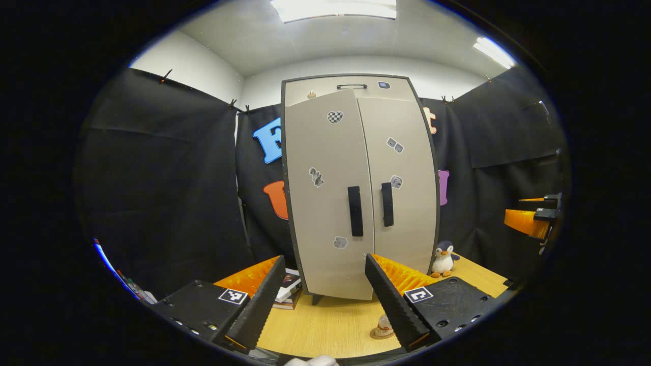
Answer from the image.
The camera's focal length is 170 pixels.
**how much farther is point (294, 63) compared to point (249, 214)
In cm, please. Answer in a sentence.**
Point (294, 63) is 41.1cm farther back.

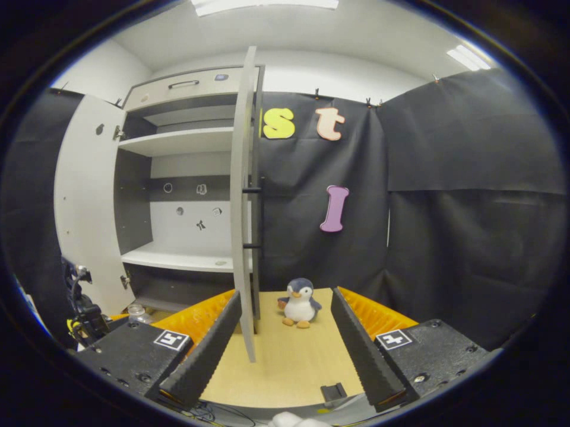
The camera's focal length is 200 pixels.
**how much farther is point (266, 280) compared to point (170, 110)
In cm, please. Answer in a sentence.**
Point (266, 280) is 50.0cm farther back.

